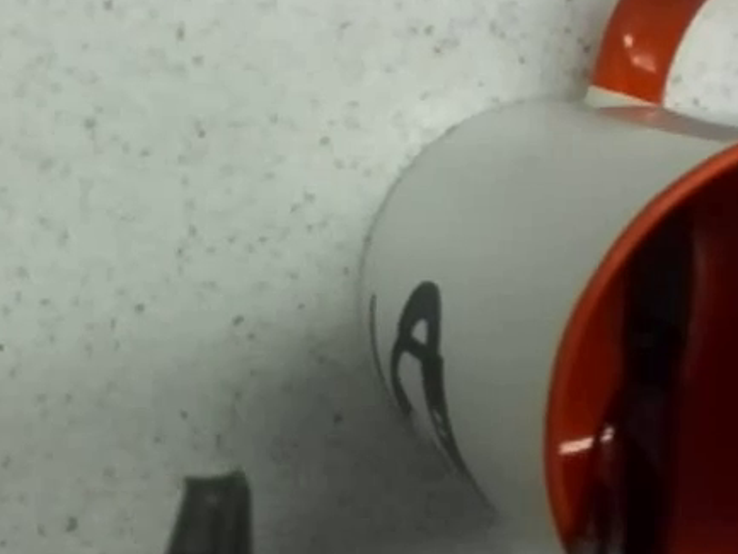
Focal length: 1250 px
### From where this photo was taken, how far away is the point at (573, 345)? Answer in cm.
Around 17.0cm.

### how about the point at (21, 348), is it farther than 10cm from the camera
Yes

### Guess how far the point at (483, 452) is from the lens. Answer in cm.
Looks like 19.8cm.

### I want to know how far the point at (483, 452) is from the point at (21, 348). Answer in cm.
It's about 10.1cm.

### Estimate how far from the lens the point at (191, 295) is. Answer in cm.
It's roughly 25.4cm from the lens.

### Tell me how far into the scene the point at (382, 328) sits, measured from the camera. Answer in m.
About 0.247m.

